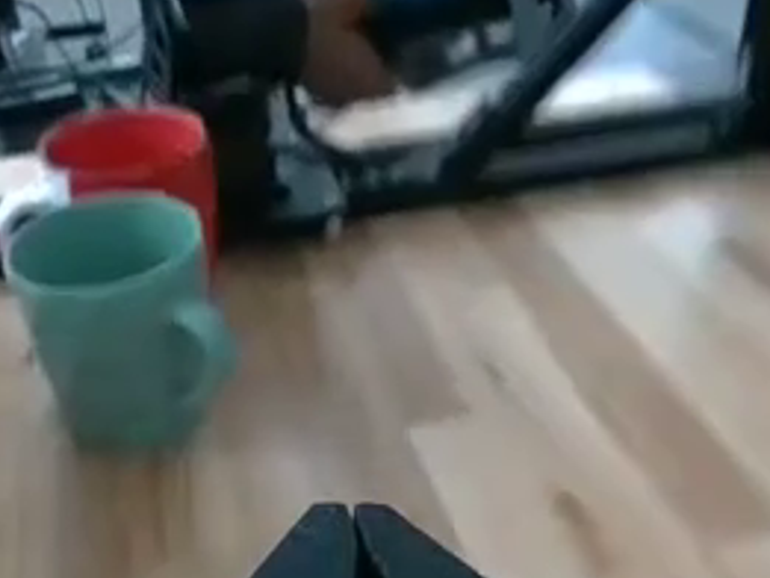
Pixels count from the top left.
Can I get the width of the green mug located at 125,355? 7.9 centimetres
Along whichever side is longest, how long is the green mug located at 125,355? 12.1 centimetres
